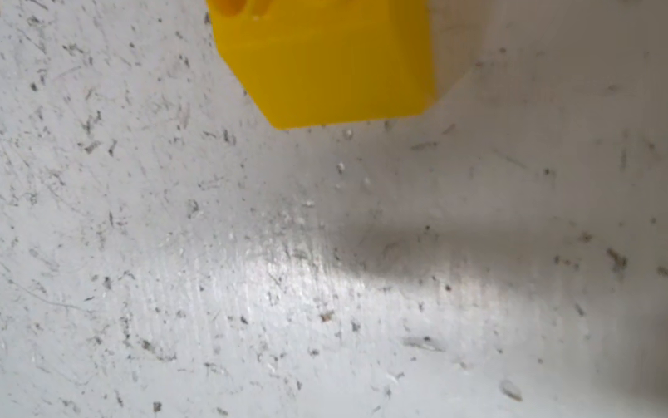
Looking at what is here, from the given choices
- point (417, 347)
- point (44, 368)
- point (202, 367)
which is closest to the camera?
point (417, 347)

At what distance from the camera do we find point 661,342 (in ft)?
0.377

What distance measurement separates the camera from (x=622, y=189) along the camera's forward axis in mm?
110

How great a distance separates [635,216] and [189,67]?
10.1cm

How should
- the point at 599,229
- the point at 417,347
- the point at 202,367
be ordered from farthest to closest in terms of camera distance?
the point at 202,367
the point at 417,347
the point at 599,229

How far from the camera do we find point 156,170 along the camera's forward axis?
0.144m

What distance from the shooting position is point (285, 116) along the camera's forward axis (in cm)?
10.9

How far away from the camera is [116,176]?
0.490 ft

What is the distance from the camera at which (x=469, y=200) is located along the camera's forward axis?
0.120 meters

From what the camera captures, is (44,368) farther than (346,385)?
Yes

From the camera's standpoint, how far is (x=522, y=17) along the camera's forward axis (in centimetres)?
10.7

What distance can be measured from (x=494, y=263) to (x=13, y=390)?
0.169 meters

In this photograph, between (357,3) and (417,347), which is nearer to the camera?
(357,3)

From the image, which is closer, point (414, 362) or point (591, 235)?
point (591, 235)

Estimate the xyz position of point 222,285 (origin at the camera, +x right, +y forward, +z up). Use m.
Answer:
(-0.030, 0.147, -0.019)

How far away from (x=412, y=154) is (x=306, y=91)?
30 millimetres

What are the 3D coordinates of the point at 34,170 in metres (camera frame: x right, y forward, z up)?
(-0.087, 0.159, 0.010)

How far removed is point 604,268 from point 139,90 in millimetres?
113

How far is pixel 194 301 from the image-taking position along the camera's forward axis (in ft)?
0.500

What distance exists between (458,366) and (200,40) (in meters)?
0.093

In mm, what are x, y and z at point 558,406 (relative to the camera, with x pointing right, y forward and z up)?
(49, 126, -41)

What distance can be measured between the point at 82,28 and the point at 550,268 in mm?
124

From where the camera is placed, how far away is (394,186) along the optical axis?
0.125 m
